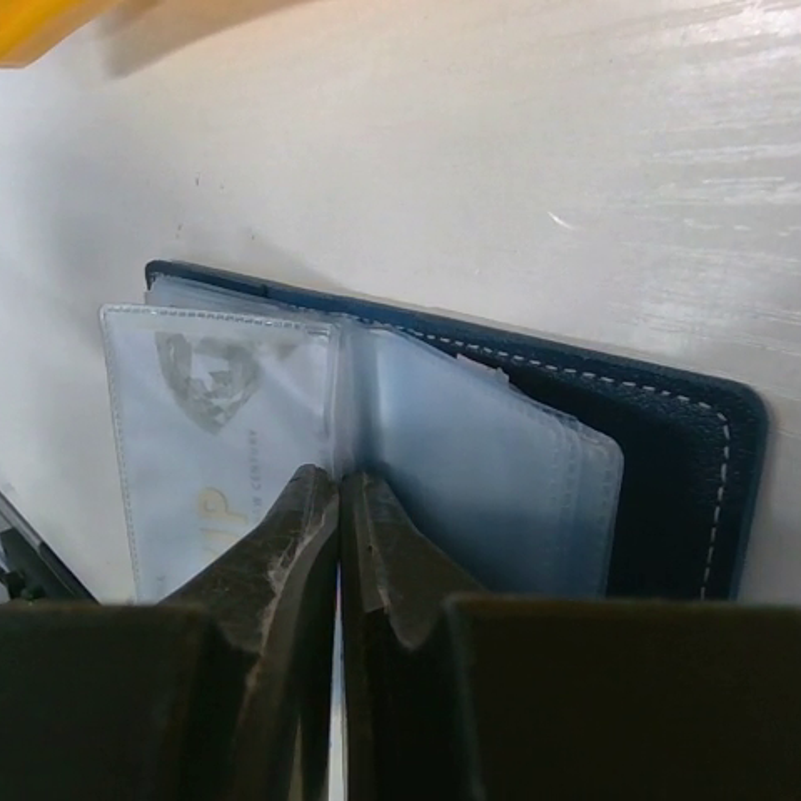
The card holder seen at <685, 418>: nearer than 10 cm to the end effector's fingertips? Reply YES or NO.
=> YES
